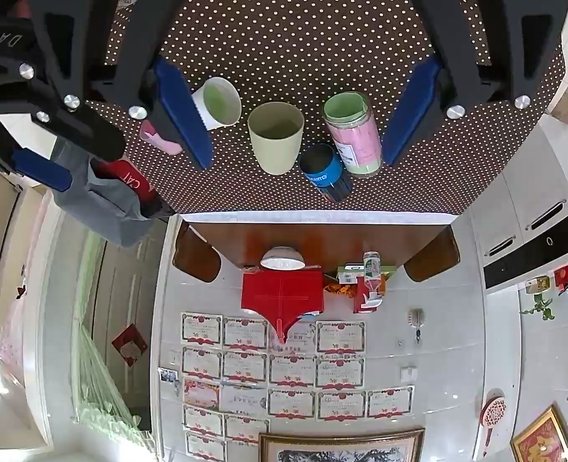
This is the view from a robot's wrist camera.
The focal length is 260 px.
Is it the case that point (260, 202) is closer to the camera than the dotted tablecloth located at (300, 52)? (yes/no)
no
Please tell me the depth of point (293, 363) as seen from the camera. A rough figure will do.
127 centimeters
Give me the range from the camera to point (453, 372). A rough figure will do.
110 centimeters
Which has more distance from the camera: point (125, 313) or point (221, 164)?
point (125, 313)
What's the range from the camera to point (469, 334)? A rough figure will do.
117 centimeters
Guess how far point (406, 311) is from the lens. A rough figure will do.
130 centimeters
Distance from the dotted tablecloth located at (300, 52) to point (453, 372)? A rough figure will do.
167 centimeters
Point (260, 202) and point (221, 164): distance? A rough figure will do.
17 centimeters
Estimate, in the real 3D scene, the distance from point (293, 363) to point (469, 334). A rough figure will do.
109 centimeters
